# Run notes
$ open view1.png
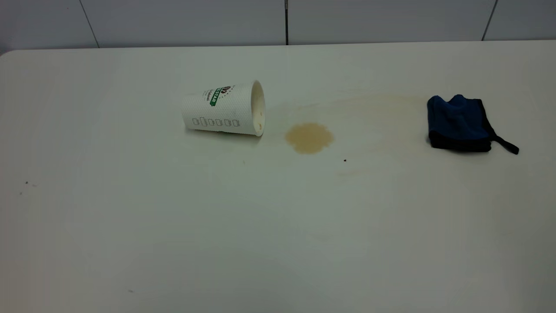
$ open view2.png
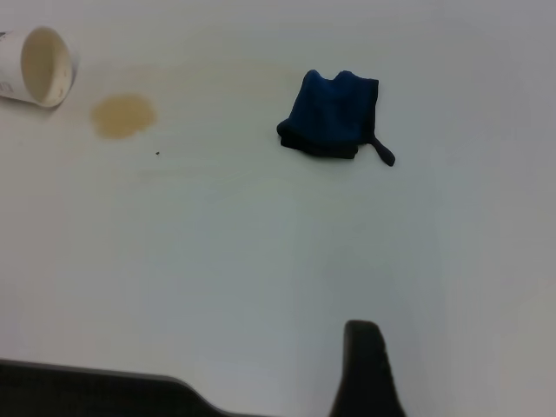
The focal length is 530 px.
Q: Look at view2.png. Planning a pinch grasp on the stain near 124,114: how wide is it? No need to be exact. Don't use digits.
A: Three inches.
